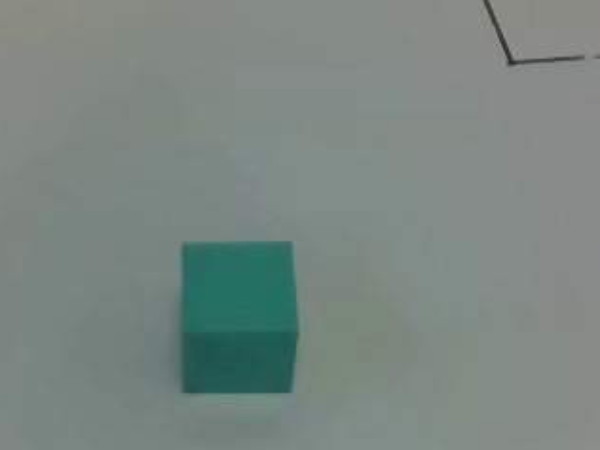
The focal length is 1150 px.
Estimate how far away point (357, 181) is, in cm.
48.9
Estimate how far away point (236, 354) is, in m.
0.405
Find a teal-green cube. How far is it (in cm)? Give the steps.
Pixel: (238, 285)
Edges: (239, 243), (239, 392)
Size in pixels = 392 - 243 = 149 px
True size ≈ 5.4 cm
Distance from the camera = focal length × true size / size in pixels = 1150 × 5.4 / 149 = 41.7 cm
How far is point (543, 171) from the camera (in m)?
0.492
